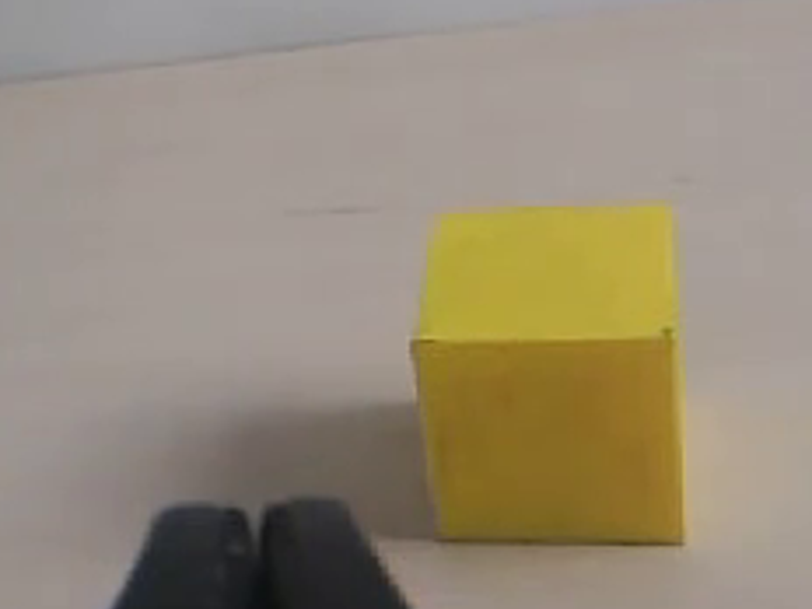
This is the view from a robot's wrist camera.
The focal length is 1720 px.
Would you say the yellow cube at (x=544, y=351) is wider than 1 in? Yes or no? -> yes
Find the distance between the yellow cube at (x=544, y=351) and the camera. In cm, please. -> about 37.5 cm
